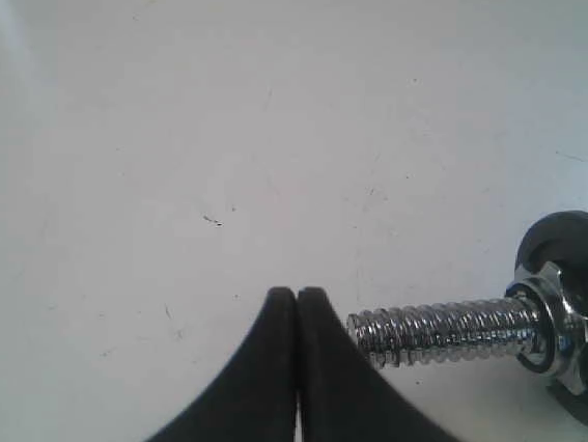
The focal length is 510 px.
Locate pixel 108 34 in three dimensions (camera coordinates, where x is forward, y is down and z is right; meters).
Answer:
(0.489, -0.182, -0.181)

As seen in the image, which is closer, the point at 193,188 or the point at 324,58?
the point at 193,188

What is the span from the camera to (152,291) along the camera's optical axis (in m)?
0.27

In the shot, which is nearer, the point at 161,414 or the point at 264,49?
the point at 161,414

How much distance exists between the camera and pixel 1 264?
0.932 feet

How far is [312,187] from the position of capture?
335mm

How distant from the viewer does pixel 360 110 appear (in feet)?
1.32

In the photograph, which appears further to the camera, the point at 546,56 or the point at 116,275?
the point at 546,56

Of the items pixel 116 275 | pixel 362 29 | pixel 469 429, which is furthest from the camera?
pixel 362 29

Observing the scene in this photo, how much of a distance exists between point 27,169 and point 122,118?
3.12 inches

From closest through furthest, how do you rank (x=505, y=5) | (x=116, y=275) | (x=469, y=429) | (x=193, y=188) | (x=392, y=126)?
(x=469, y=429), (x=116, y=275), (x=193, y=188), (x=392, y=126), (x=505, y=5)

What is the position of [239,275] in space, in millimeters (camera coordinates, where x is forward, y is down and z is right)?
(282, 30, -30)

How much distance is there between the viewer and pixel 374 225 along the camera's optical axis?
0.31m

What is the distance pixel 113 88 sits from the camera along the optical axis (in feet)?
1.37

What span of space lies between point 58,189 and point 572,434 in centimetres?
30.9

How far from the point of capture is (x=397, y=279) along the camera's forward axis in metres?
0.28

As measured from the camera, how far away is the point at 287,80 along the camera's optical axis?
433mm

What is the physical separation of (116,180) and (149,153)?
0.03 meters

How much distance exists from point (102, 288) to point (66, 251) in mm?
37

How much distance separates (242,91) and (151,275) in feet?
0.65

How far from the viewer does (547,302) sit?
18.7 centimetres

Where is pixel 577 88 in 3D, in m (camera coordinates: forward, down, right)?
(0.432, -0.112, 0.239)

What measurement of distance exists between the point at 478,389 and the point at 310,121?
225mm
